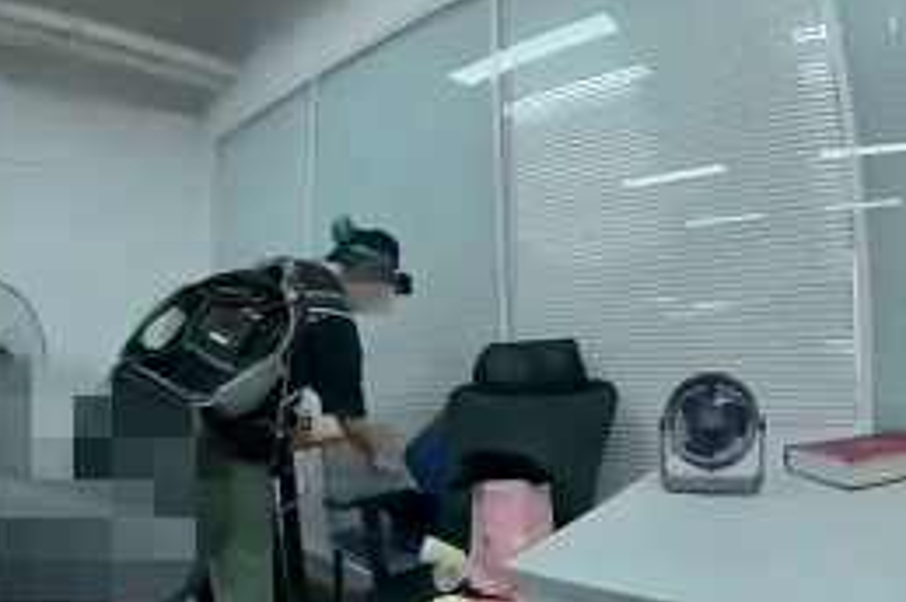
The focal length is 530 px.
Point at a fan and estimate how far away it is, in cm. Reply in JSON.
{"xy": [708, 432], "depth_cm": 82.8}
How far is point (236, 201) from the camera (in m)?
2.869
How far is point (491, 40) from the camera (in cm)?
181.5
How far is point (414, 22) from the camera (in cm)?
202.2
